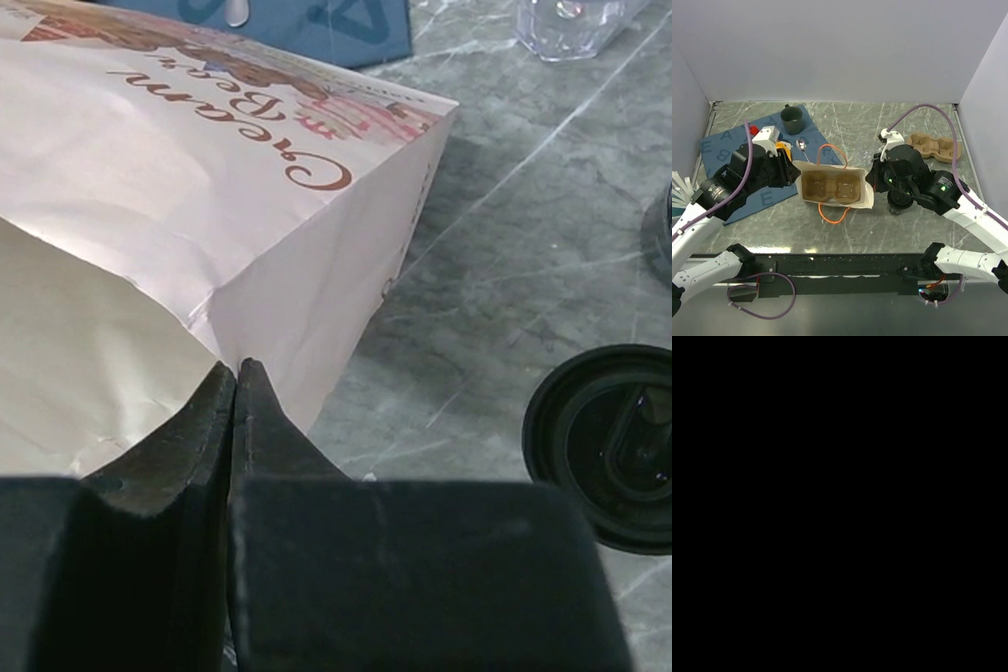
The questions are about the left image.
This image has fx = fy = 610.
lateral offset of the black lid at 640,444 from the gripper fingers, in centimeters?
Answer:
right by 16.4 centimeters
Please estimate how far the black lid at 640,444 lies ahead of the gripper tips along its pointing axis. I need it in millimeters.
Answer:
34 millimeters
